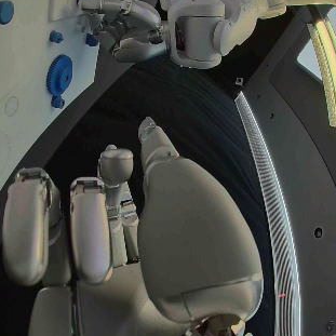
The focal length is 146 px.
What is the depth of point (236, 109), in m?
2.275
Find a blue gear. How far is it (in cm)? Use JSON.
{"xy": [60, 79], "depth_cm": 19.4}
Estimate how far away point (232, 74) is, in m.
2.270
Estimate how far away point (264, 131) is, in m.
1.598
